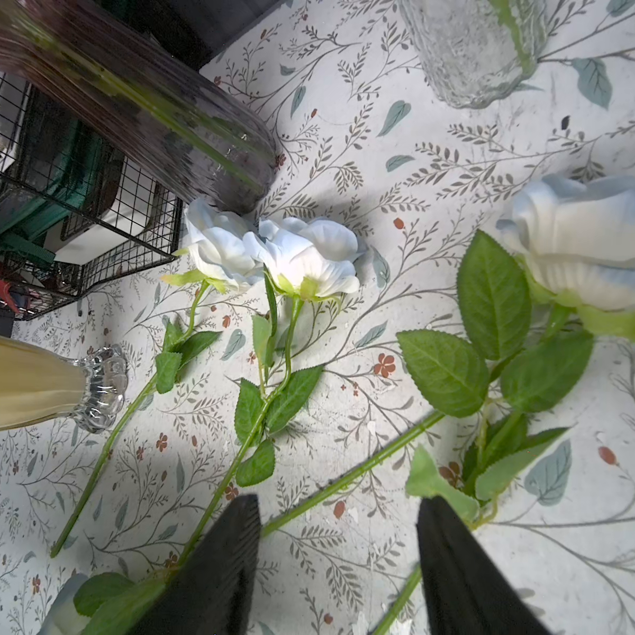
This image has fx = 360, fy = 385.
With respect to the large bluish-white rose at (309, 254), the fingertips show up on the right side of the frame.
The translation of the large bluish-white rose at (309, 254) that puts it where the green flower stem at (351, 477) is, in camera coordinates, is 2.8 centimetres right, 13.6 centimetres down and 0.2 centimetres forward.
